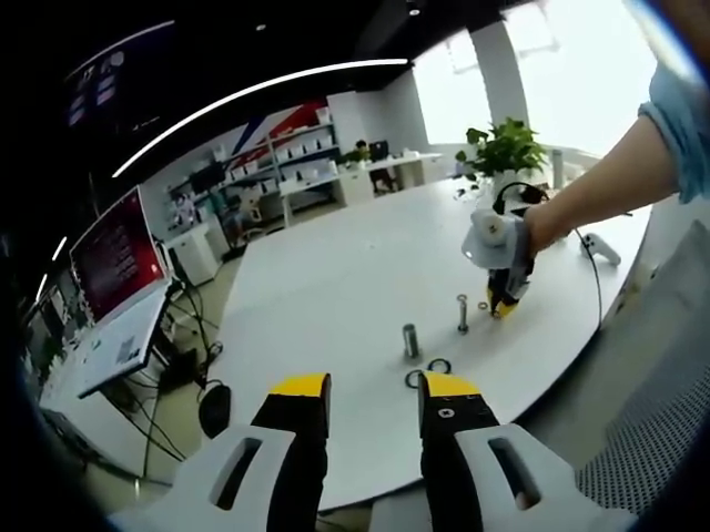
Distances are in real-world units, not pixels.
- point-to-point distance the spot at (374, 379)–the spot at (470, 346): 6 inches
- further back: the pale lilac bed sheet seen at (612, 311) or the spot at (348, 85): no pale lilac bed sheet in this image
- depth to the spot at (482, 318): 15 inches
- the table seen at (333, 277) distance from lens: 24 inches
